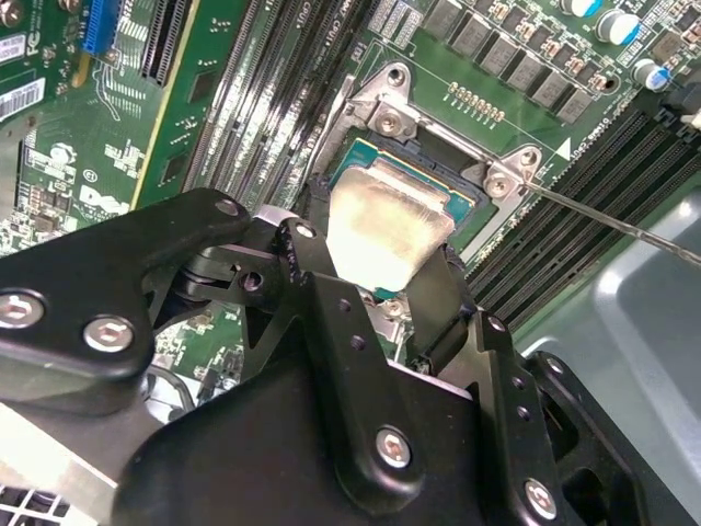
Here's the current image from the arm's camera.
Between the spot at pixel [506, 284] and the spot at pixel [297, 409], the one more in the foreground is the spot at pixel [297, 409].
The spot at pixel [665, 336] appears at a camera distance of 6.0 in.
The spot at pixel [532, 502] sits 2.6 in from the camera.
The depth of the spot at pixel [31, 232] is 7.2 in.
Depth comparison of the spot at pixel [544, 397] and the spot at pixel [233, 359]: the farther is the spot at pixel [233, 359].
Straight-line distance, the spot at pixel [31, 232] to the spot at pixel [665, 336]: 9.9 in.
